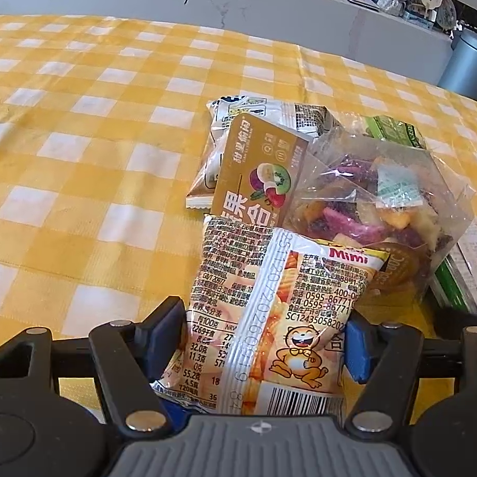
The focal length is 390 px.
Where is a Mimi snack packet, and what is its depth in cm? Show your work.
Location: (274, 295)
Edges: (189, 302), (343, 346)
Apparent size = sqrt((343 - 189)^2 + (346 - 302)^2) = 160 px
Real size ≈ 5.4 cm
Distance = focal length * real size / apparent size = 390 * 5.4 / 160 = 13.2 cm
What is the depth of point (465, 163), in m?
0.334
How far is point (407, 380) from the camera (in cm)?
7.3
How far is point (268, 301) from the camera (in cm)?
12.7
